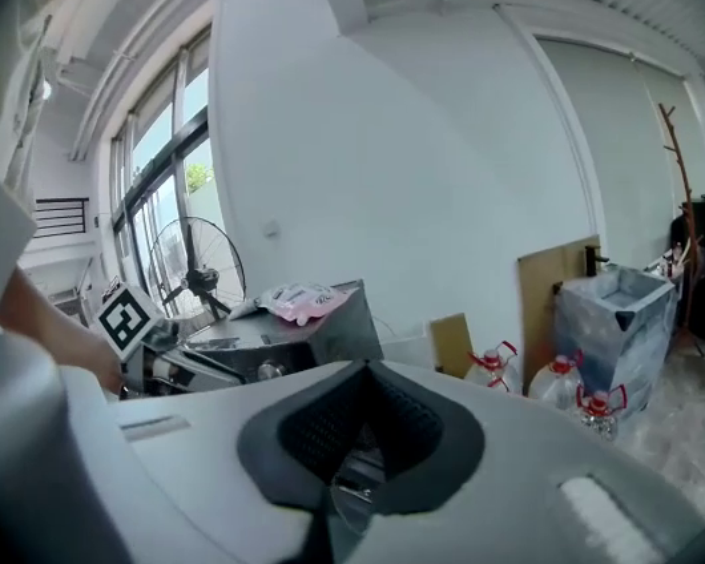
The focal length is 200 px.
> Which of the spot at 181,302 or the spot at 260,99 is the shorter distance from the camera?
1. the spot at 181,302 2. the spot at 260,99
2
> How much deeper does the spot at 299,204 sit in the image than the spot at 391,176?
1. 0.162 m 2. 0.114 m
1
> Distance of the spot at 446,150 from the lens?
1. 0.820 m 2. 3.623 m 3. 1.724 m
1
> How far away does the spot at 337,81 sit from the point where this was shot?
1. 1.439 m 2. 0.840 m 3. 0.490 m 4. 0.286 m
2
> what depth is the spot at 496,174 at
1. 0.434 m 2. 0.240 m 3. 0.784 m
3
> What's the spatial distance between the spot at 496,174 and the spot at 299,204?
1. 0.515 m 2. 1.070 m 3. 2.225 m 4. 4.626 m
2
